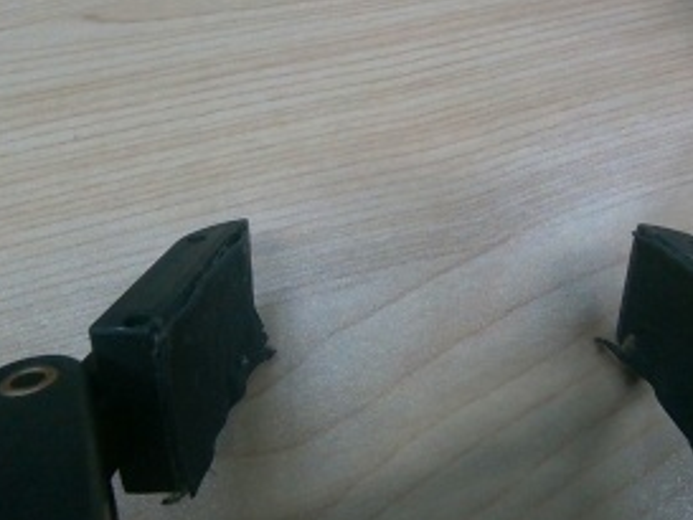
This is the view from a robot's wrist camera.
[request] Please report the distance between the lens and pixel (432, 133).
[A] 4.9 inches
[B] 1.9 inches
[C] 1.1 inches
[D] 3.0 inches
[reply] A
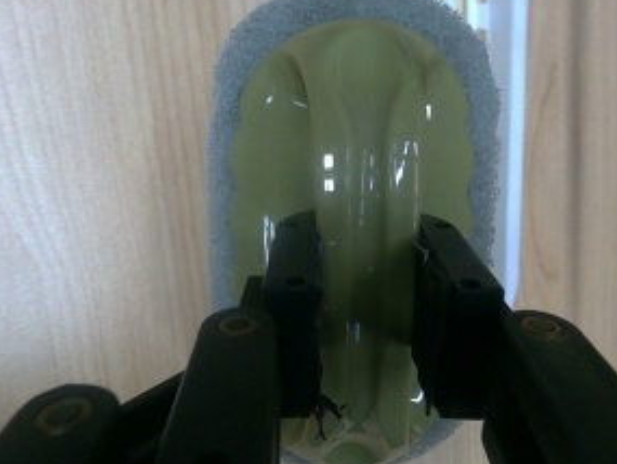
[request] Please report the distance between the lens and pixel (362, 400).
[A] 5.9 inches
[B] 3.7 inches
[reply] B
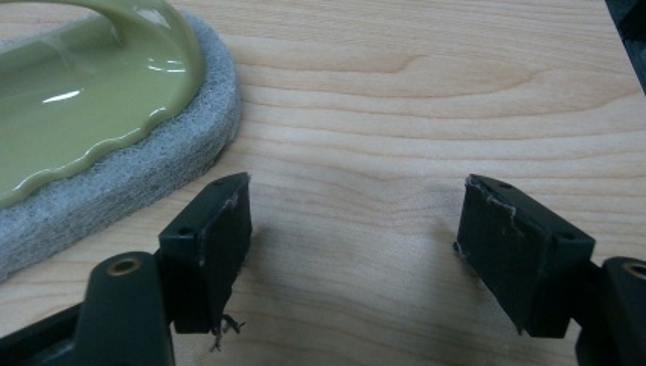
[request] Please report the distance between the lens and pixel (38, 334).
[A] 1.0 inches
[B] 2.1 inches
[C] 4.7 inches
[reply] B
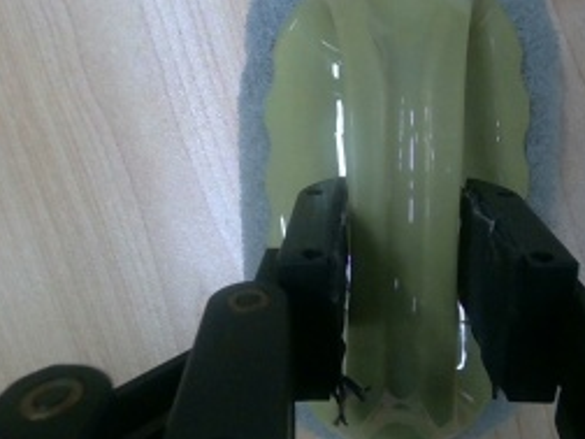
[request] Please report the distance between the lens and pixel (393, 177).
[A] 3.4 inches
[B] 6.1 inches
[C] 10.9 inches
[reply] A
